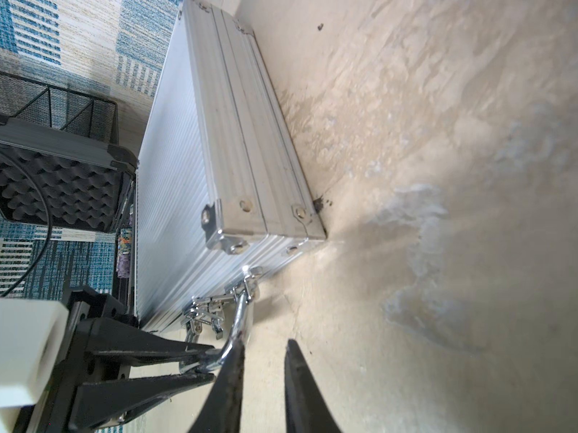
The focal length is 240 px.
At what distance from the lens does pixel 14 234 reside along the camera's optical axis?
1.979ft

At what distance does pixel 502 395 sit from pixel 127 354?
0.198 m

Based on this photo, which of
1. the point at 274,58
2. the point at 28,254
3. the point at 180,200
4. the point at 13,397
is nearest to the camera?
the point at 13,397

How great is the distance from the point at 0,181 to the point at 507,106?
65.8 cm

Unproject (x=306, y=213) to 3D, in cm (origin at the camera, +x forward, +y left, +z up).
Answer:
(14.1, -0.9, 0.2)

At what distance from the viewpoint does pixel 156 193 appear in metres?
0.220

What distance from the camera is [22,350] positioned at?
0.287ft

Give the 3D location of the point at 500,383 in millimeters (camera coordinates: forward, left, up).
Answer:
(84, -66, -49)

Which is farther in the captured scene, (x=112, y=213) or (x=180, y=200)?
(x=112, y=213)

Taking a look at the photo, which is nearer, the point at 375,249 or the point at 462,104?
the point at 462,104

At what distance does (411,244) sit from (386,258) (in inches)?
0.48

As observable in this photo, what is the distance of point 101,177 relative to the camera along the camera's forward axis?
0.428 m

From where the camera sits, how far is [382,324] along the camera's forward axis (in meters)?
0.113

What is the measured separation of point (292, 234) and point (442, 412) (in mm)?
85

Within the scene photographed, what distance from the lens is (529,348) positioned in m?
0.080

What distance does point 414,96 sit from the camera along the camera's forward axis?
0.363 feet

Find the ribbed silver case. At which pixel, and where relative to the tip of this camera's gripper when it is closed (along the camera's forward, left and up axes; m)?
(176, 188), offset (0.083, 0.077, 0.070)

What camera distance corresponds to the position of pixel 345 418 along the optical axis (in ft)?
0.398
